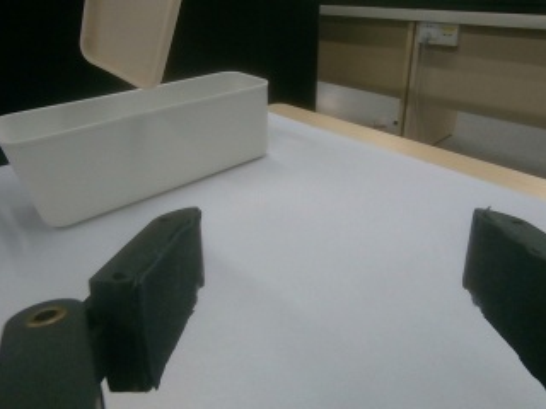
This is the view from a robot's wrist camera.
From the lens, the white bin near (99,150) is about 344 millimeters away.
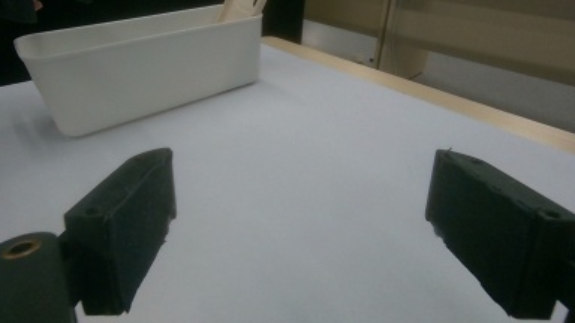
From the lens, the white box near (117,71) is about 343 millimeters away.
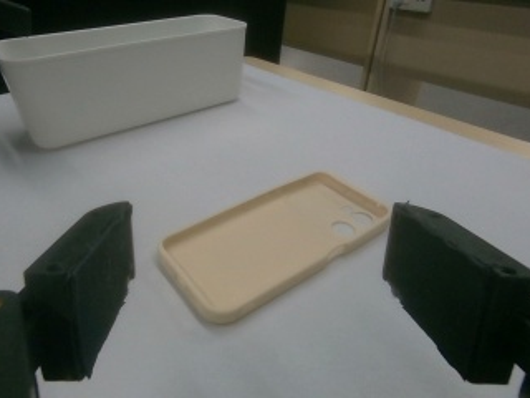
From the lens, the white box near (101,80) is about 363 millimeters away.
